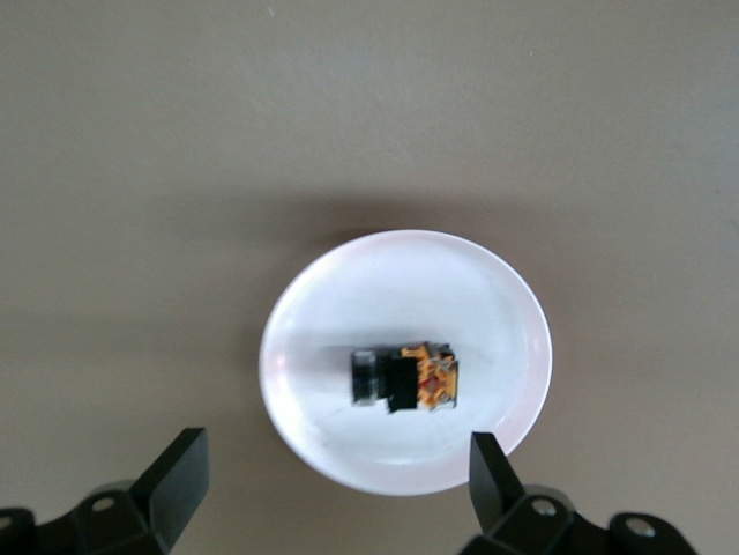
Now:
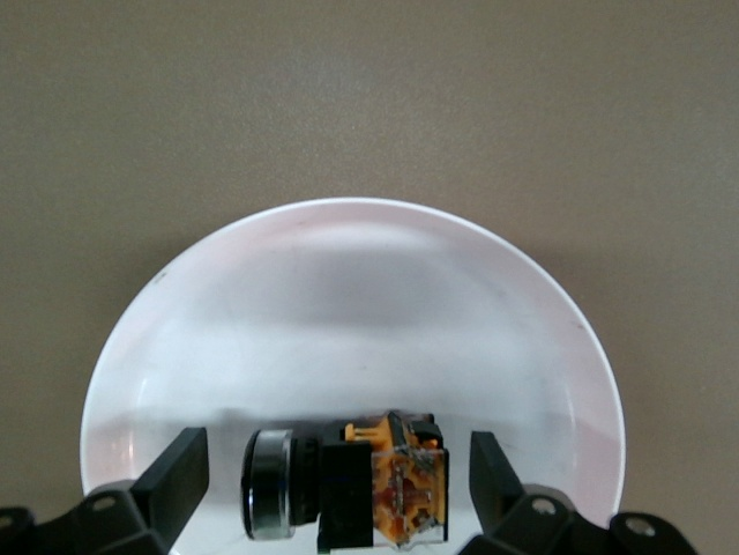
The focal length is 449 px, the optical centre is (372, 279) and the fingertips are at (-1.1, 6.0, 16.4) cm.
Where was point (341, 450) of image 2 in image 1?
[400, 361]
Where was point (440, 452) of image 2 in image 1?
[453, 362]
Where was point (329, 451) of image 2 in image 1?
[394, 362]
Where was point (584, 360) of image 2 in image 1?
[533, 315]
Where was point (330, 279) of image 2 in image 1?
[391, 270]
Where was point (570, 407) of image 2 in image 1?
[525, 340]
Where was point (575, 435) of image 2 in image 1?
[527, 355]
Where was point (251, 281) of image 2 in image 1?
[348, 272]
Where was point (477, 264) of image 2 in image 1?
[475, 262]
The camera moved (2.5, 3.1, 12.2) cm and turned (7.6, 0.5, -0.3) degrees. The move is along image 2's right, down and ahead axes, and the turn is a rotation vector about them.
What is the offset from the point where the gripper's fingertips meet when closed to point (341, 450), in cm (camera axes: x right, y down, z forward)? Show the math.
In image 1: (400, 361)
Lens distortion: small
Without the rotation = (400, 361) rotated by (-7.6, -0.5, 0.3) degrees = (396, 425)
Shift in x = 396 - 341 = 55 px
Pixels from centre = 396 - 372 = 24 px
Depth = (focal length * move right - pixels from centre * move ahead) / shift = (449 * 2.5 - 24 * 12.2) / 55 = (1122.5 - 292.8) / 55 = 829.7 / 55 = 15.1 cm
Right of the camera = (x - centre x) * depth / focal length = (341 - 372) * 15.1 / 449 = -1.0 cm
Down from the camera = (y - centre y) * depth / focal length = (450 - 279) * 15.1 / 449 = 5.8 cm
From the fingertips = (right, down, depth) - fingertips = (-1.0, 5.8, 15.1) - (-1.1, 6.0, 16.4) = (0.1, -0.2, -1.3) cm
Would closing now pinch that exact spot? yes
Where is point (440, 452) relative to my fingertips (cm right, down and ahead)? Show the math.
In image 1: (453, 362)
Lens distortion: small
Without the rotation = (453, 362) rotated by (-7.6, -0.5, 0.3) degrees = (451, 426)
Shift in y = 426 - 452 = -26 px
Pixels from centre = 426 - 279 = 147 px
Depth = (focal length * move down - pixels from centre * move ahead) / shift = (449 * 3.1 - 147 * 12.2) / (-26) = (1391.9 - 1793.4) / (-26) = -401.5 / (-26) = 15.4 cm
Right of the camera = (x - centre x) * depth / focal length = (440 - 372) * 15.4 / 449 = 2.3 cm
Down from the camera = (y - centre y) * depth / focal length = (452 - 279) * 15.4 / 449 = 5.9 cm
From the fingertips = (right, down, depth) - fingertips = (2.3, 5.9, 15.4) - (-1.1, 6.0, 16.4) = (3.4, -0.1, -1.0) cm
Would closing now pinch that exact spot? maybe
